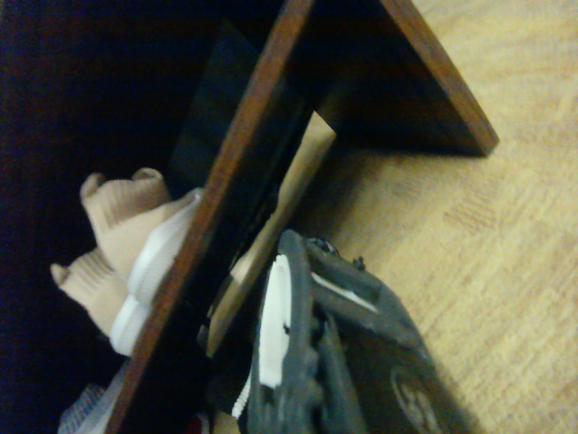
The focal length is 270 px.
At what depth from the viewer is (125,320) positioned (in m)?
0.170

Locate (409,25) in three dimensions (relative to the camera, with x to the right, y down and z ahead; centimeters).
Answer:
(6.2, -7.5, 11.7)

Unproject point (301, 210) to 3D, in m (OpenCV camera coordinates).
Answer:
(0.043, 0.023, 0.378)

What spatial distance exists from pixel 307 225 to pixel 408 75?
0.737 ft

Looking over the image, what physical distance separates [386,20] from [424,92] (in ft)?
0.160

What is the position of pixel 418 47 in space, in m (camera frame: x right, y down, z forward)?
(0.068, -0.068, 0.121)

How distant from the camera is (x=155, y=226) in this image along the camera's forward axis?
0.169 metres

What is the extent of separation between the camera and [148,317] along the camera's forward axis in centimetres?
16.4

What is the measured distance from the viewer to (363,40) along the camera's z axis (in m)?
0.135

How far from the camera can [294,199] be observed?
428 millimetres

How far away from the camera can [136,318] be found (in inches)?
6.69

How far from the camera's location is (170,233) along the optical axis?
0.166 metres

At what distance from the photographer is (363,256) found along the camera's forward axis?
0.206 meters

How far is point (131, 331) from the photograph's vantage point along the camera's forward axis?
17.1 centimetres

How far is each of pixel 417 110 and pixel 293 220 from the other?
248mm
